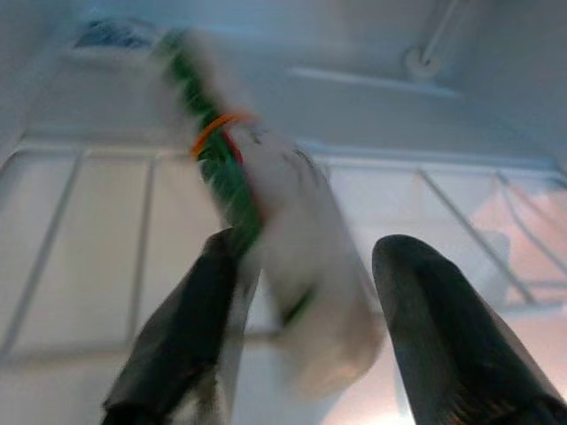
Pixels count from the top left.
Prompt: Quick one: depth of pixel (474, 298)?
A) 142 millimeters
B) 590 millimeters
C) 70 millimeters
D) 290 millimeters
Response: C) 70 millimeters

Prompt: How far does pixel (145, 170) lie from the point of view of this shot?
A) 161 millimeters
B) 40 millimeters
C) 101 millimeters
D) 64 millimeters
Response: A) 161 millimeters

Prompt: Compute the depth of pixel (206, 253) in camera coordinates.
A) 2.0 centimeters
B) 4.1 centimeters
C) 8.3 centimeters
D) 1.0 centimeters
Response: C) 8.3 centimeters

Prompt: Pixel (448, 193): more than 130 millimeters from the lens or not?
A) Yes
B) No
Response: A) Yes

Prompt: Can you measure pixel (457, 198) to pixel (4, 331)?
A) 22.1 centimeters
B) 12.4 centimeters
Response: A) 22.1 centimeters

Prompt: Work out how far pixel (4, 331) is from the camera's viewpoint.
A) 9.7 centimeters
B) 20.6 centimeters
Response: A) 9.7 centimeters

